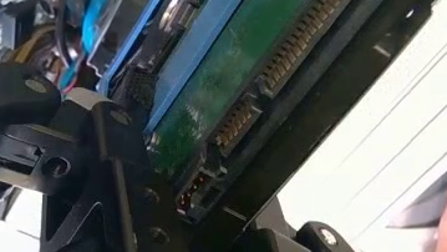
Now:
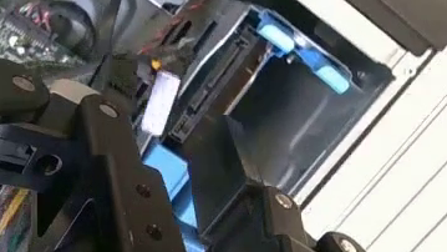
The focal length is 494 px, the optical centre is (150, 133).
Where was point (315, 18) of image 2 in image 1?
out of view
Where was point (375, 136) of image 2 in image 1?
hidden
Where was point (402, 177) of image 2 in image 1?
[416, 48]
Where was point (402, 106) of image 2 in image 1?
out of view
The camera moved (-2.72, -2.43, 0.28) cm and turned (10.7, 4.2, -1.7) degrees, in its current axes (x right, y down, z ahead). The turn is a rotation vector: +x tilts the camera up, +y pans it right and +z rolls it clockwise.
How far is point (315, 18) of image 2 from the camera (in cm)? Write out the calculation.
In image 1: out of view, so can't triangulate
Depth by eye ~ 21.0 cm
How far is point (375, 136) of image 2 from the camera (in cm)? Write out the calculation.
In image 1: hidden, so can't triangulate
Depth by eye ~ 40.4 cm
